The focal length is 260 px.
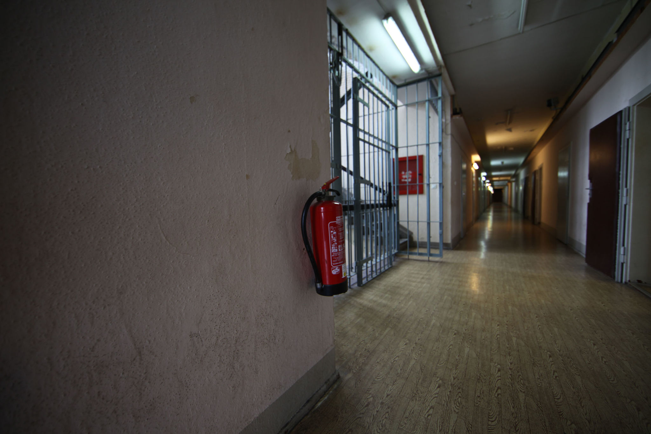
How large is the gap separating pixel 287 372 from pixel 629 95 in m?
4.98

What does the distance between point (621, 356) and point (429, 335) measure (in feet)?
4.07

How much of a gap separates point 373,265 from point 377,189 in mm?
1238

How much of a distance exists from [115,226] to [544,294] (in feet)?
12.8

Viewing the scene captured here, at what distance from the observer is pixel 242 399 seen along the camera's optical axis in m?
1.07

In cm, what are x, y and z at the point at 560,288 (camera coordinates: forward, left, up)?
(312, -284, -86)

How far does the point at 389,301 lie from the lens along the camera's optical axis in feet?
9.34

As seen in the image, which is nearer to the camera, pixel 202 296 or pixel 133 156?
pixel 133 156

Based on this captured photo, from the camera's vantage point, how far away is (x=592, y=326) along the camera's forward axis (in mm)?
2205

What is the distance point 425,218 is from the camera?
5.55 meters

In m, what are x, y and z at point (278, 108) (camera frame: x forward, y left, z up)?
(1.27, 0.23, 0.53)

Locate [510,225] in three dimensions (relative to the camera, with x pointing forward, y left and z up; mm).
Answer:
(10117, -7243, -331)

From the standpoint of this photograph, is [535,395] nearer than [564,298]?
Yes

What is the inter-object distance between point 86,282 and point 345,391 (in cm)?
145

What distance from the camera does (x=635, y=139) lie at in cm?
303

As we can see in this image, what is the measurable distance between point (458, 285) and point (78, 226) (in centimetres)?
364

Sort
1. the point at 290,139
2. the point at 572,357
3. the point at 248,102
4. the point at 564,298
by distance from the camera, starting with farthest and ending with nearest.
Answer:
the point at 564,298 → the point at 572,357 → the point at 290,139 → the point at 248,102

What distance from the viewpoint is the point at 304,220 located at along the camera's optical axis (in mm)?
1291

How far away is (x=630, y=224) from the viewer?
3.12 m

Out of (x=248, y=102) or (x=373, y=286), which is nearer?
(x=248, y=102)

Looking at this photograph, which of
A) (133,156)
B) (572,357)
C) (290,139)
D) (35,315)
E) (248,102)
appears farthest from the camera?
(572,357)

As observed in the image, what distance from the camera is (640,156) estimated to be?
3033mm

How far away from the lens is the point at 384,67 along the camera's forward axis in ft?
15.0
